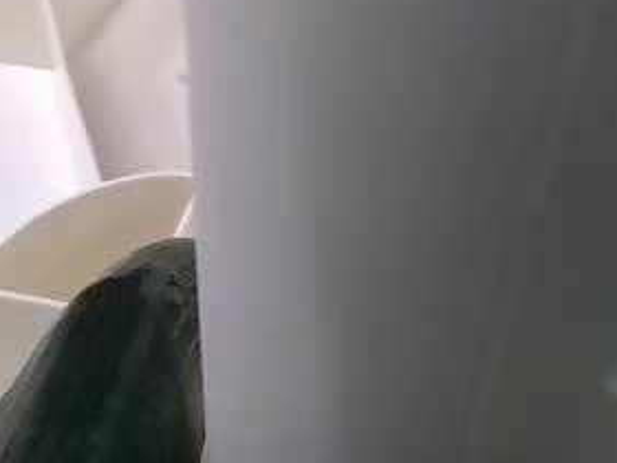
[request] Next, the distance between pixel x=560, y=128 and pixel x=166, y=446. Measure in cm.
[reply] roughly 3.5 cm
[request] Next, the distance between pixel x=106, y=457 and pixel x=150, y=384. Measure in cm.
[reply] roughly 0.6 cm
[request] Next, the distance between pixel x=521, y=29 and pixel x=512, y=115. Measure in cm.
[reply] roughly 0.5 cm
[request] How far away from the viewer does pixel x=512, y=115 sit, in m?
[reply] It's about 0.048 m away.
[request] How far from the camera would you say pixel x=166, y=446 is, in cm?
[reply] 6.3 cm or so.
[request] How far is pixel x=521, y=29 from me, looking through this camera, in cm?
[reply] It's about 4.6 cm away.
